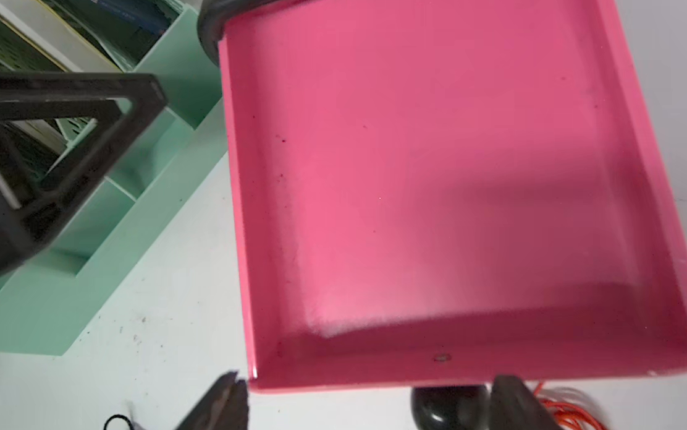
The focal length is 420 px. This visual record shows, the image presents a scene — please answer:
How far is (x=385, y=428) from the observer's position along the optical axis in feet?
0.912

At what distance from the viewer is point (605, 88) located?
0.502ft

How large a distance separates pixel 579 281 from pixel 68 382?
44.5 centimetres

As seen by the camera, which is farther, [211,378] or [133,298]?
[133,298]

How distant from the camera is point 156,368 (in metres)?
0.376

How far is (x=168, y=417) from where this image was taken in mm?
354

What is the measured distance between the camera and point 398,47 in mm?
197

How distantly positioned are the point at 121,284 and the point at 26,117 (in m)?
0.301

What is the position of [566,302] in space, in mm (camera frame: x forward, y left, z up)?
(164, -87, -31)

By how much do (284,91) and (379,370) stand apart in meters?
0.138

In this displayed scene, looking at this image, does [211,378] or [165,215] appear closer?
[211,378]

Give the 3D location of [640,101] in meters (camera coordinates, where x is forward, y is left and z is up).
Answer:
(0.134, -0.101, 0.036)

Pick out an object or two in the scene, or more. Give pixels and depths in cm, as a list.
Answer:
- black knob [445,424]: 16.0 cm
- pink drawer [436,151]: 18.8 cm

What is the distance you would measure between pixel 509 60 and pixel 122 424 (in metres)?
0.391

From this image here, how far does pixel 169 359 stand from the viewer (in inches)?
14.66

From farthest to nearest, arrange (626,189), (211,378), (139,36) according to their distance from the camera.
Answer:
1. (139,36)
2. (211,378)
3. (626,189)

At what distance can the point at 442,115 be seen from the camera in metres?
0.188

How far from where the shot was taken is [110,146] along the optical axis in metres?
0.175
